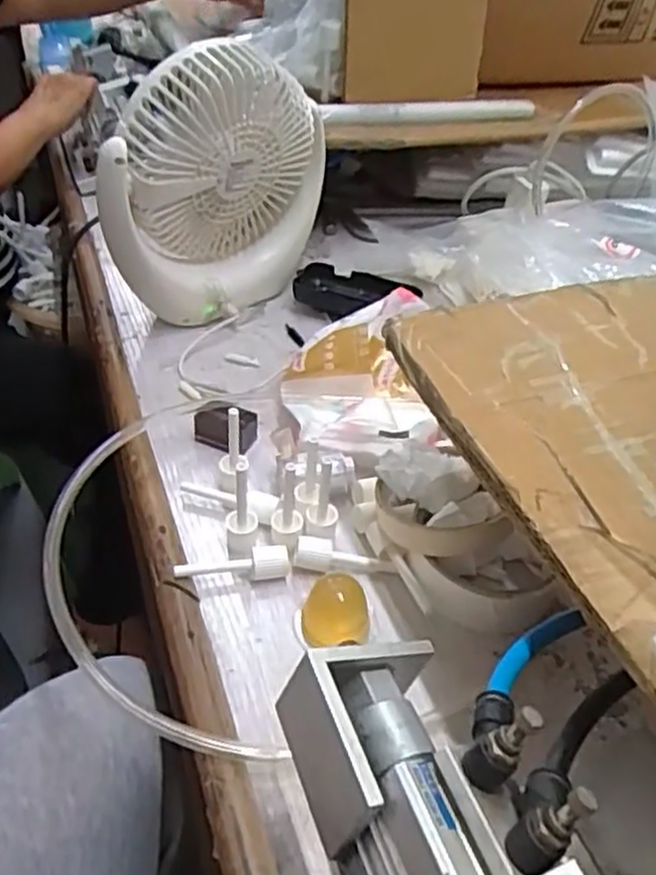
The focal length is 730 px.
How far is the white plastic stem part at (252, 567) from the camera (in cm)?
41.6
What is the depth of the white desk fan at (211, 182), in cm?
60.1
